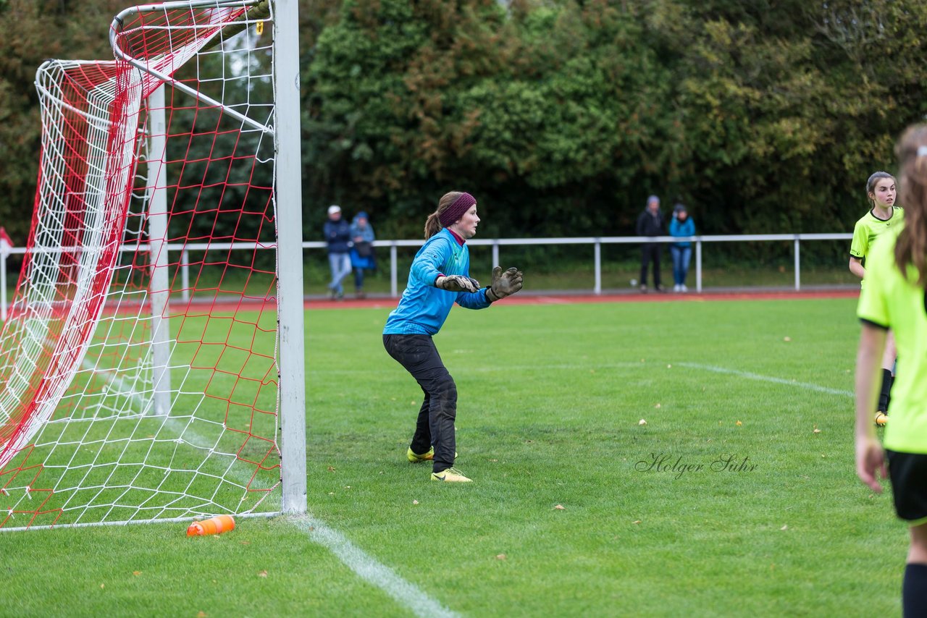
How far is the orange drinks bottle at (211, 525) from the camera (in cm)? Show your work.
Edge pixels: (186, 532), (235, 521)
Real size ≈ 25.6 cm
Size in the image = √((235 − 186)² + (532 − 521)²) = 50 px
Focal length ≈ 1980 px
Depth = focal length × real size / size in the image = 1980 × 25.6 / 50 = 1013.8 cm
